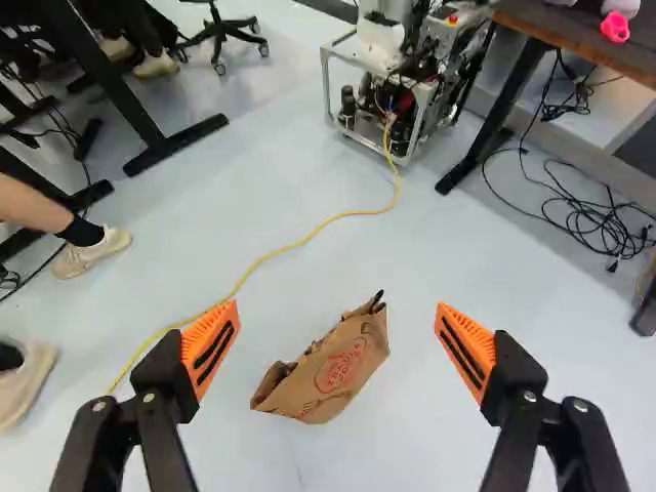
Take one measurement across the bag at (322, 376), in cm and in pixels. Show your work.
Real span ~ 33.5 cm
Edge pixels: (272, 413), (387, 329)
Apparent span = sqrt((387 - 272)**2 + (413 - 329)**2) = 142 px
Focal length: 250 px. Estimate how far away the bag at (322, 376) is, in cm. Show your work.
Distance = focal length * real span / apparent span = 250 * 33.5 / 142 = 59.0 cm
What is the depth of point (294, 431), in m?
0.730
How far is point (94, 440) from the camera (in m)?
0.086
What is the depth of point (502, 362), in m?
0.120
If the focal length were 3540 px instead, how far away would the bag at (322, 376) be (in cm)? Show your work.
Distance = focal length * real span / apparent span = 3540 * 33.5 / 142 = 835.1 cm
